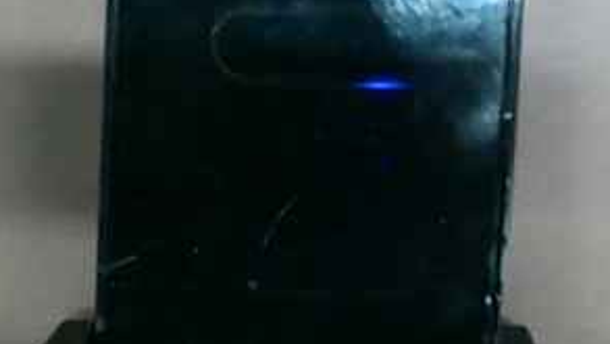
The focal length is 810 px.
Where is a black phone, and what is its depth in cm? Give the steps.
Pixel: (309, 113)
Opposite edges: (100, 196), (506, 210)
Span in pixels = sqrt((506 - 100)**2 + (210 - 196)**2) = 406 px
Actual span ~ 6.4 cm
Depth = focal length * actual span / span in pixels = 810 * 6.4 / 406 = 12.8 cm
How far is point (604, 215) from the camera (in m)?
0.15
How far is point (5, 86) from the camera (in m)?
0.16
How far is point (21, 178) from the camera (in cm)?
15.7
